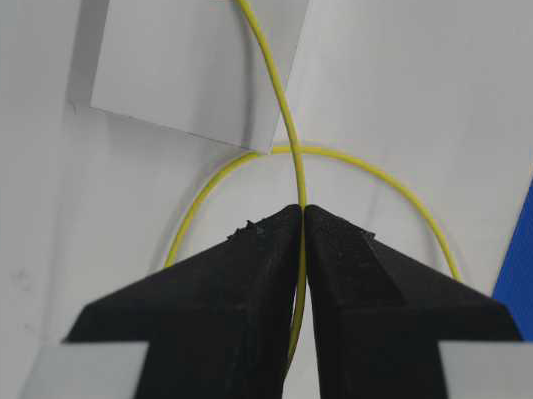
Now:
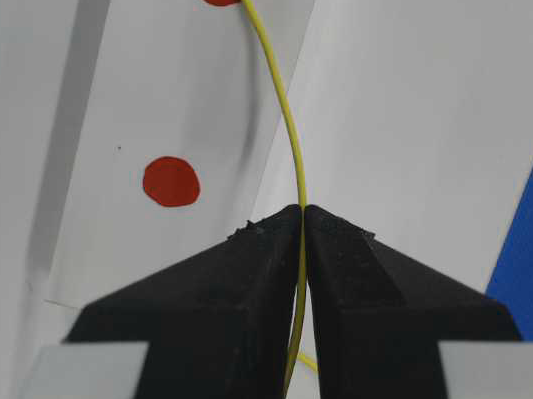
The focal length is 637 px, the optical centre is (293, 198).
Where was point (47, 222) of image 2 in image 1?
[90, 37]
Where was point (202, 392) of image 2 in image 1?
on the gripper
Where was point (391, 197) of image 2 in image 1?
[449, 7]
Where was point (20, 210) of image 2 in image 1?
[62, 24]
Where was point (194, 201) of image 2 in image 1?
out of view
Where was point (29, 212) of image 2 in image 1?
[71, 26]
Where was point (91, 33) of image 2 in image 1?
out of view
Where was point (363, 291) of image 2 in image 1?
on the gripper
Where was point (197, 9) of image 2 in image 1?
out of view
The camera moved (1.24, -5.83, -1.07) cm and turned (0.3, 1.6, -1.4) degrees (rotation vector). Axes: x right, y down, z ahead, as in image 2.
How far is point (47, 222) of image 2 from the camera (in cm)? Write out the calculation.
Match in image 1: (90, 37)
Lens distortion: small
Without the rotation = (90, 37) rotated by (-0.3, -1.6, 1.4) degrees = (75, 34)
Disparity in y = 34 - 222 = -188 px
Pixels from centre = 34 - 198 = -164 px
Depth = (focal length * move down - pixels from centre * move ahead) / disparity = (637 * (-5.83) - (-164) * (-1.07)) / (-188) = (-3713.71 - 175.48) / (-188) = -3889.19 / (-188) = 20.7 cm
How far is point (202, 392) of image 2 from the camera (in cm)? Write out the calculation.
Match in image 1: it moves with the camera, so can't triangulate
Estimated depth: about 6.4 cm
